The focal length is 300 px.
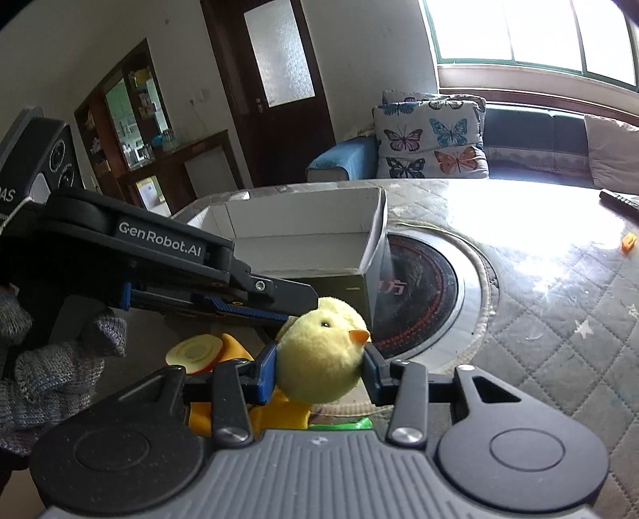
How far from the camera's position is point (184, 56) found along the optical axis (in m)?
1.891

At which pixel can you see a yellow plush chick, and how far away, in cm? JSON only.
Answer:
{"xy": [323, 359], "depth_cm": 11.6}

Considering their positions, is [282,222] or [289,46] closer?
[282,222]

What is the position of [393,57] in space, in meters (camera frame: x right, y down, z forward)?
(0.468, -1.386, 1.457)

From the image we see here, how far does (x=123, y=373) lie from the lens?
27.8cm

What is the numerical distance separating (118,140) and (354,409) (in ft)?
15.354

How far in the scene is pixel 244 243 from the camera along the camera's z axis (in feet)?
1.491

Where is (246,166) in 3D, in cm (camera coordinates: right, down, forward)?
(-63.9, -96.2, 242.6)

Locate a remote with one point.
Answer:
[618,199]

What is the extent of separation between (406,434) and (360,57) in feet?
6.851

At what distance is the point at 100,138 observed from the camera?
2.950 meters

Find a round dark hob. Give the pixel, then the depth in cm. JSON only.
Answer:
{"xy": [419, 295], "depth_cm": 29.2}

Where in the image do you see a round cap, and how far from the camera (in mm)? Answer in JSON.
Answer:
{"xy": [196, 353], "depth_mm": 245}

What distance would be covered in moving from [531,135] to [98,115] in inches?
186.55

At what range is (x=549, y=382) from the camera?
167mm

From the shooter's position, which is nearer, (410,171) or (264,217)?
(264,217)

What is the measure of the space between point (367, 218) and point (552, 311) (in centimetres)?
26.0

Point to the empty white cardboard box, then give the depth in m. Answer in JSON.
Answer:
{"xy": [303, 220], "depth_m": 0.422}

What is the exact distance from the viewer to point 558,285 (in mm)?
240

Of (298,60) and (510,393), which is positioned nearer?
(510,393)

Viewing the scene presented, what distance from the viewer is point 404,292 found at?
0.992 feet

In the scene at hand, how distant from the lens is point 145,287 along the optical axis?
15.7cm
